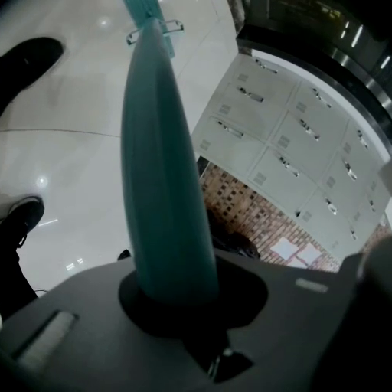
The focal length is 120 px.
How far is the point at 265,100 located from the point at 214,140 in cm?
41.1

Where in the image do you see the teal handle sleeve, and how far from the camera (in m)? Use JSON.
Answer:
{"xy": [164, 175], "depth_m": 0.060}

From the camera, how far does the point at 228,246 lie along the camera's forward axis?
37.44 inches

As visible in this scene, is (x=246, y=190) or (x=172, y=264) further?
(x=246, y=190)

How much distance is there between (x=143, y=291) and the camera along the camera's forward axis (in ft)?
0.191

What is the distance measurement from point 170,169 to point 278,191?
77.6cm

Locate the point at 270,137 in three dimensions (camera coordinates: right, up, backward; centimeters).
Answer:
(44.1, 34.2, -58.3)

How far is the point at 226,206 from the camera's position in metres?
1.199

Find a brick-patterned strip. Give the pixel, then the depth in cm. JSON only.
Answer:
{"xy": [262, 214], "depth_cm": 107.7}

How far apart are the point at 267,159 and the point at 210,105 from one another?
0.505 metres

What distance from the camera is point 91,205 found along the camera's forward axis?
388mm

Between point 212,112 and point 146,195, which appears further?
point 212,112

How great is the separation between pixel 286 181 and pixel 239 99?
1.907 feet

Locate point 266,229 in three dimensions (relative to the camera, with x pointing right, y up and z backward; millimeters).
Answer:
(737, -344, -1089)

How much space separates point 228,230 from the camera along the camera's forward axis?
4.102 ft

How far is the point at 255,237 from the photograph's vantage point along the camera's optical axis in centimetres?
115.2

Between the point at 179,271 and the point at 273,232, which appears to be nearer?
the point at 179,271

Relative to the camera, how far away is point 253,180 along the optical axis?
2.221 feet

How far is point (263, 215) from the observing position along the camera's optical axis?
107.4 centimetres
